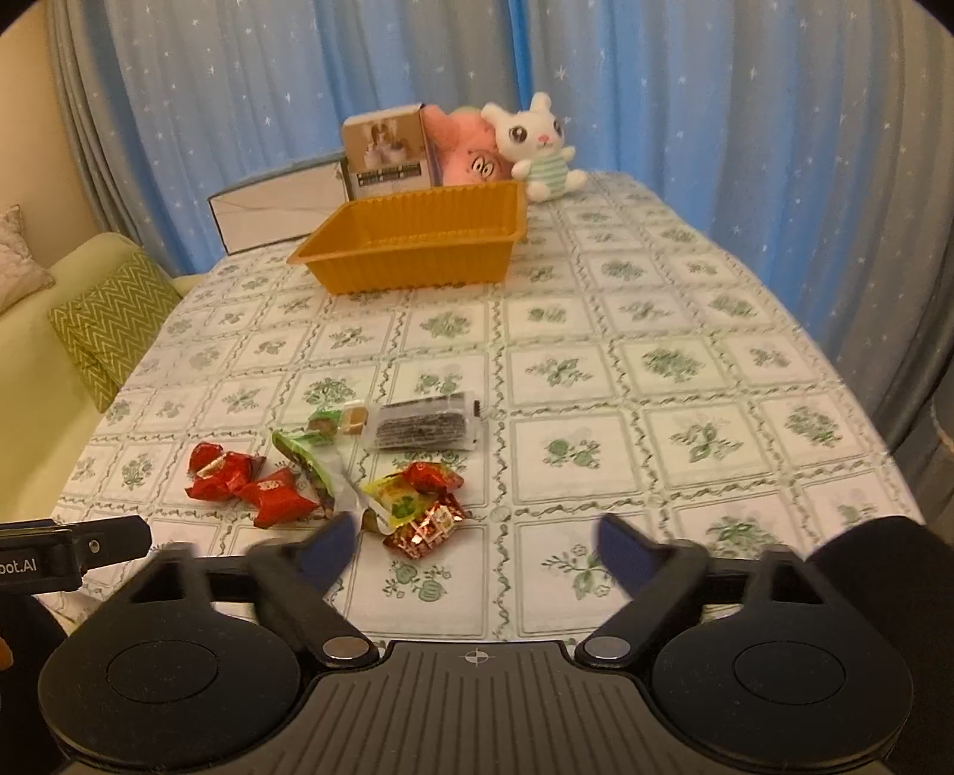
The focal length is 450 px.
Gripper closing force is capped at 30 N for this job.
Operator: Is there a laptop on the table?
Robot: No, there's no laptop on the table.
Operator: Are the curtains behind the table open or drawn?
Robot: Drawn shut
Operator: Give an estimate of the overall length of the dark flat packet at pixel (425, 422).
Robot: Roughly 82 millimeters
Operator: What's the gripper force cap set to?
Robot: 30 N
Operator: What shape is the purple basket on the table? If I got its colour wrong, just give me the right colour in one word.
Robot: Orange
